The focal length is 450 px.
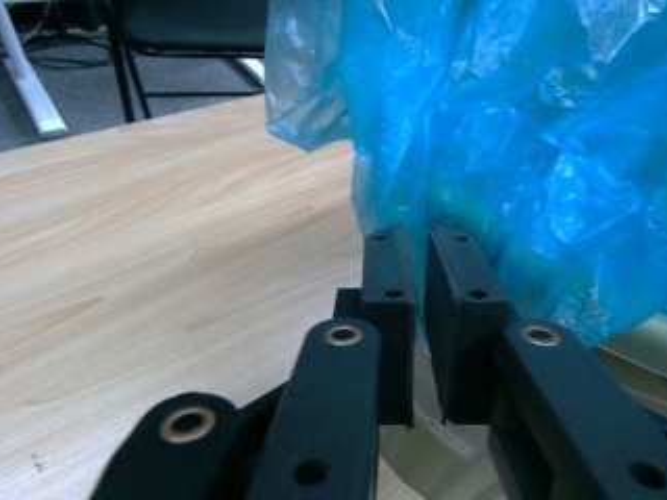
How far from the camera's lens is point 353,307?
0.087 m

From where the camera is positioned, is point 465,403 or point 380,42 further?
point 380,42

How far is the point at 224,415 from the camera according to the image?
0.058 metres

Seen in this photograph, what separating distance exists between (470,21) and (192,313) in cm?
26.3

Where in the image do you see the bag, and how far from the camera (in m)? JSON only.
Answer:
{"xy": [578, 146], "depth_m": 0.103}

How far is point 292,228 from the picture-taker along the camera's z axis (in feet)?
1.249

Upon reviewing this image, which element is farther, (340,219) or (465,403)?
(340,219)

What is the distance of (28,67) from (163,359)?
1.684 m

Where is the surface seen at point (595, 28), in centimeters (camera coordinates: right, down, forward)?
(6.1, -5.2, 9.9)

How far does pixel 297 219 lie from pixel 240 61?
1.604m

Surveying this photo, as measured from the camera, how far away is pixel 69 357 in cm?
28.5

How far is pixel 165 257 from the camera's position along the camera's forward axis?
345mm

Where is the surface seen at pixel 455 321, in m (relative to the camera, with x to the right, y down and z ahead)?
(0.021, 0.012, 0.076)

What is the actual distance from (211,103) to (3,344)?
1468 millimetres

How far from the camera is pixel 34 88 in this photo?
1528 mm

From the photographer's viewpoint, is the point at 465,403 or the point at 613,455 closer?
the point at 613,455

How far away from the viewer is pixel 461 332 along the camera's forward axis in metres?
0.076

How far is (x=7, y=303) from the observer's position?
307mm
